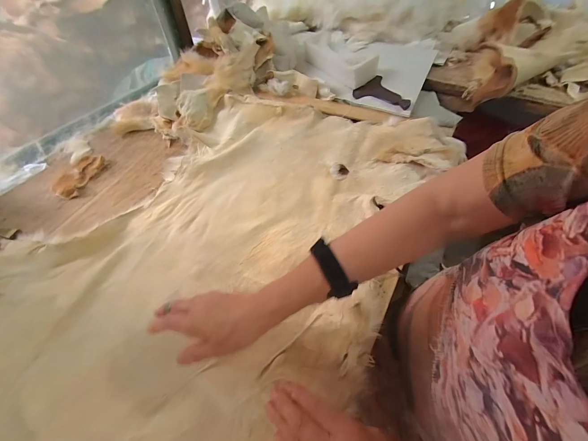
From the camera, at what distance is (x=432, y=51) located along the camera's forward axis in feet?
2.772

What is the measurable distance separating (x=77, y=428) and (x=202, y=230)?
29.9 cm

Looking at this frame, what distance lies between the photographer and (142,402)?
0.339m

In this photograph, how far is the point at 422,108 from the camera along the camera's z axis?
0.732 m

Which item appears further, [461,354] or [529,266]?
[461,354]

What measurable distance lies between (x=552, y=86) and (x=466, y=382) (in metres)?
0.850

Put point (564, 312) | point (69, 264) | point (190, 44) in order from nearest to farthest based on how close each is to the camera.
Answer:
point (564, 312), point (69, 264), point (190, 44)

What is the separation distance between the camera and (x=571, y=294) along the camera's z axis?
0.156 meters

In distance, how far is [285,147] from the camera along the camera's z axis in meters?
0.652

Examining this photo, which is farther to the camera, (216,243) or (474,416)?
(216,243)

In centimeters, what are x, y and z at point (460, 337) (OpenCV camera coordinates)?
(15.1, 10.6, 24.5)

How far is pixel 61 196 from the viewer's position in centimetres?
56.0

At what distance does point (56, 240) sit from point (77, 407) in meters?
0.272

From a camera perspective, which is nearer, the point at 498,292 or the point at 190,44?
the point at 498,292

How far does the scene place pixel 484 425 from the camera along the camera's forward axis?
0.674ft

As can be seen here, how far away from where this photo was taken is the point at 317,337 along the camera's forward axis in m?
0.374

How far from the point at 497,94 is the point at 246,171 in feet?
2.199

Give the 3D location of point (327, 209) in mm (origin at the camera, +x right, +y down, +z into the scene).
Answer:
(65, -22, 520)

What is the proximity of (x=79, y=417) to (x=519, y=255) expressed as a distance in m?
0.505

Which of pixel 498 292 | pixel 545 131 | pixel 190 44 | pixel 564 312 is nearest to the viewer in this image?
pixel 564 312

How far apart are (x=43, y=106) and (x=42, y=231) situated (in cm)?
154.0

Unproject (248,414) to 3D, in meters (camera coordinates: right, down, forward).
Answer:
(-0.055, 0.234, 0.324)

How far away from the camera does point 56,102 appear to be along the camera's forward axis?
5.525 ft
